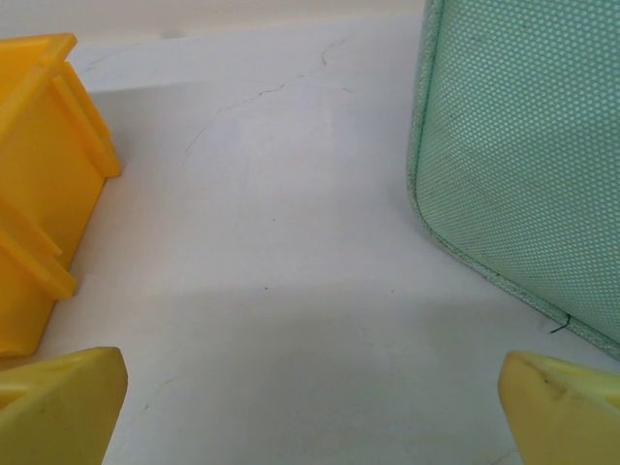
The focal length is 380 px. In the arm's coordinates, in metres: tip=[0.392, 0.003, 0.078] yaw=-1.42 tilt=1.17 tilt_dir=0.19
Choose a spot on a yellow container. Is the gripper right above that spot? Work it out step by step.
Yellow container: at (39, 174)
Where the gripper would land: (325, 431)
Error right in the image ≈ -0.131 m
Error up in the image ≈ 0.098 m
Image right, in the arm's axes = (cos(yaw), sin(yaw)) = (cos(-1.42), sin(-1.42)) = (0.150, -0.989)
Image up, in the arm's axes = (-sin(yaw), cos(yaw)) = (0.989, 0.150)
Move = error right * image right + error up * image up = -0.131 * (0.150, -0.989) + 0.098 * (0.989, 0.150) = (0.077, 0.144) m
Goal = tip + move = (0.392, 0.003) + (0.077, 0.144) = (0.469, 0.147) m
Length of the move = sqrt(0.077^2 + 0.144^2) = 0.163 m
Lined up (within 0.02 m)? 0.163 >= 0.02, so no
